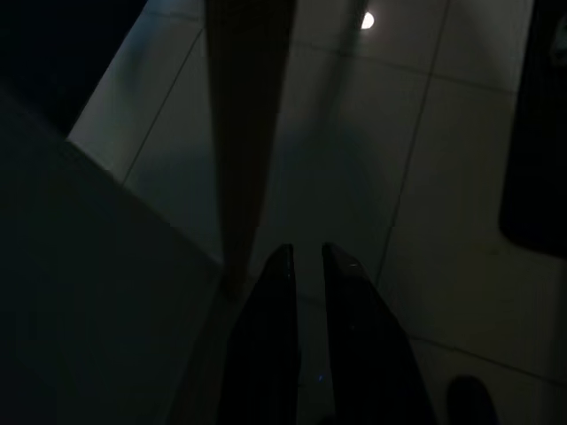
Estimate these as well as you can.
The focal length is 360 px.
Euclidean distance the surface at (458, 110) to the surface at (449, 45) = 7 inches
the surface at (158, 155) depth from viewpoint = 32 inches
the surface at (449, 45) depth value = 34 inches
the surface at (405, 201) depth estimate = 29 inches
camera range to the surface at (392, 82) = 33 inches
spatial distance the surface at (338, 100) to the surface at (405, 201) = 11 inches
